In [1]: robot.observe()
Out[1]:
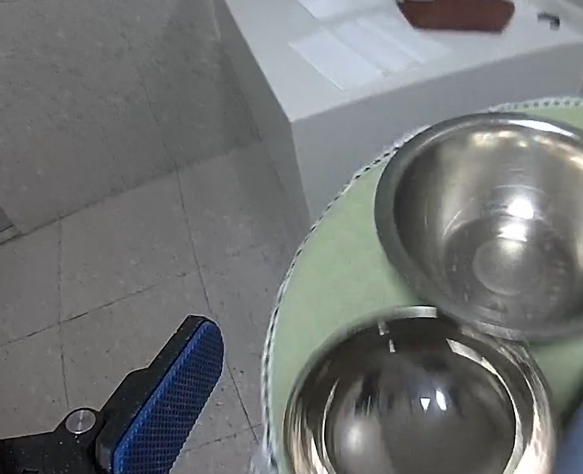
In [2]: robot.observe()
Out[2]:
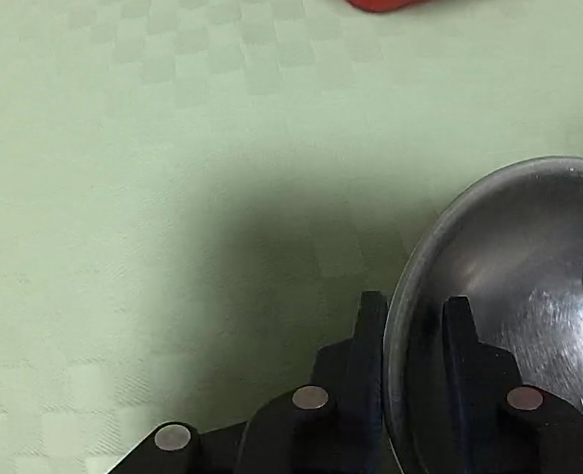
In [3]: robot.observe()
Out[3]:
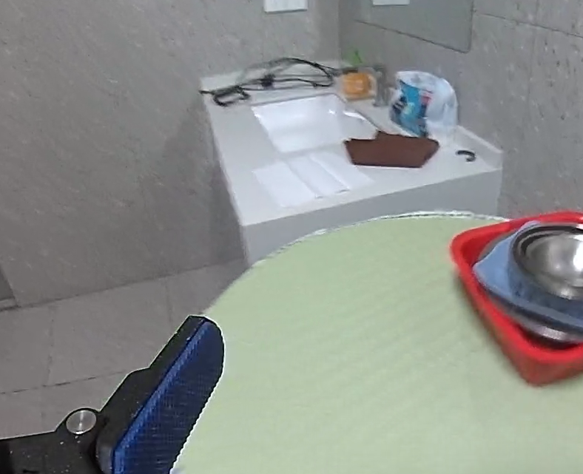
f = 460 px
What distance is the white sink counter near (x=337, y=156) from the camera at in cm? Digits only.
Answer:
107.4
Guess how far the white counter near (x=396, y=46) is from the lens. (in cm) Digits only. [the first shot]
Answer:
74.5
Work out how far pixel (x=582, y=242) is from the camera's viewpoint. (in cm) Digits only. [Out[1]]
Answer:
34.0
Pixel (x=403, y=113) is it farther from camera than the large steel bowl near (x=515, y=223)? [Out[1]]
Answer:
Yes
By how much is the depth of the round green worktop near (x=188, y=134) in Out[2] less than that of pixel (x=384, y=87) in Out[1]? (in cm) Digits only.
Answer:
46.3
